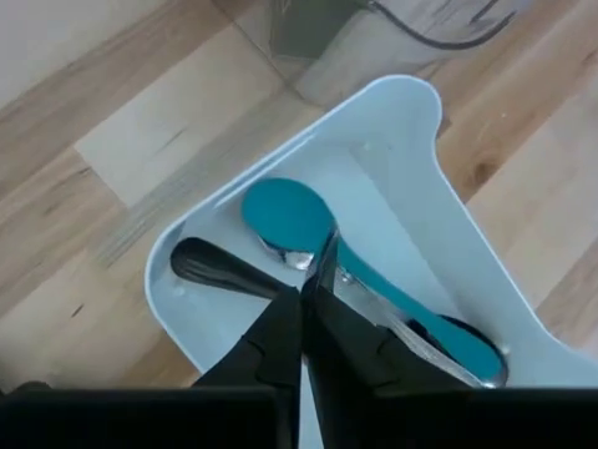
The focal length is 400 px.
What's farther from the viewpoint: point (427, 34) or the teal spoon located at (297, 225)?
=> point (427, 34)
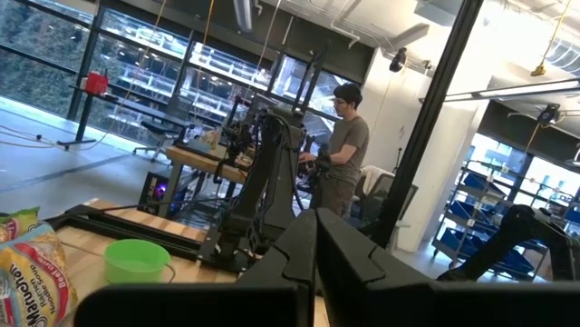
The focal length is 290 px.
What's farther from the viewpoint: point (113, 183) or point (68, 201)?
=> point (113, 183)
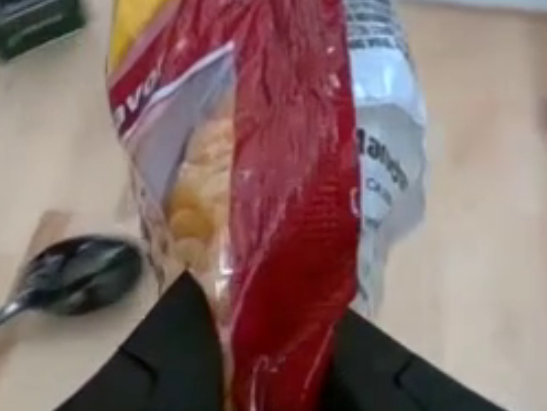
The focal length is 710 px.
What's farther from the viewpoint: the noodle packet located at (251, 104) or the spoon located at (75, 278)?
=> spoon
